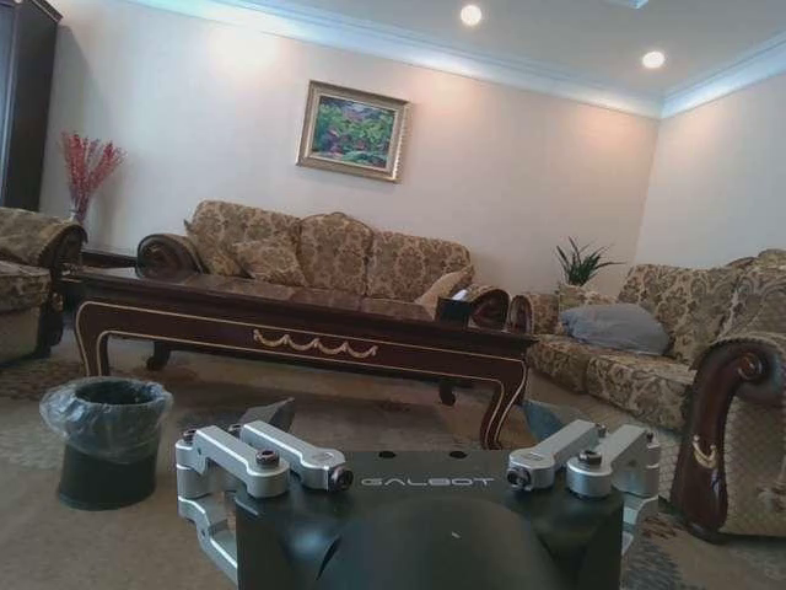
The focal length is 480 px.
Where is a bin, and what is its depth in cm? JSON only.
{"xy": [107, 436], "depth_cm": 114.5}
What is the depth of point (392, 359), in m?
1.829
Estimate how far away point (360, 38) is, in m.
3.724
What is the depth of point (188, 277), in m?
2.088
